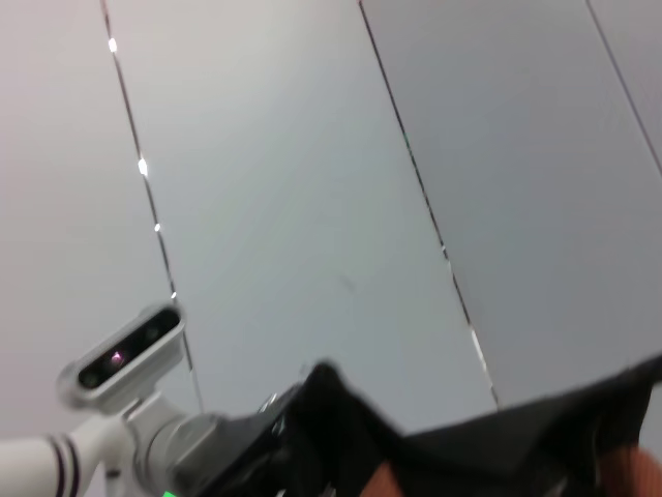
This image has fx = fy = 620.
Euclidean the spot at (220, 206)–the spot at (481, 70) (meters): 0.403
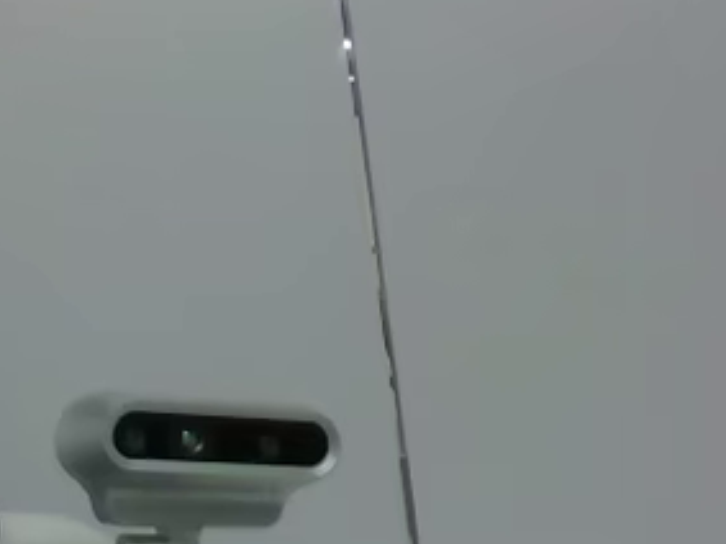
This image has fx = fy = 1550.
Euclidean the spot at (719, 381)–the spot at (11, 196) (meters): 0.410
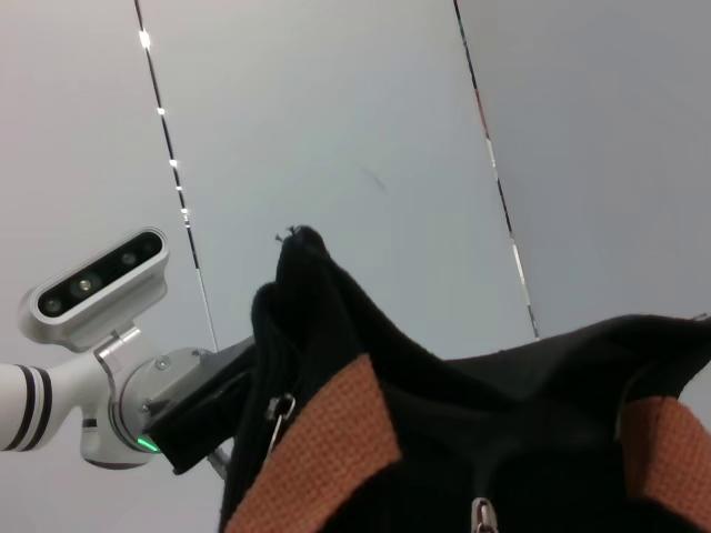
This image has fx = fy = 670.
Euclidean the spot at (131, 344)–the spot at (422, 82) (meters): 0.592
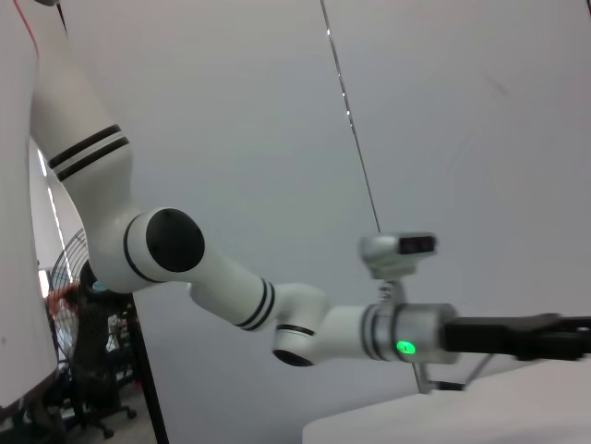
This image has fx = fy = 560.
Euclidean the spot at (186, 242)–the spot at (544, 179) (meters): 0.613
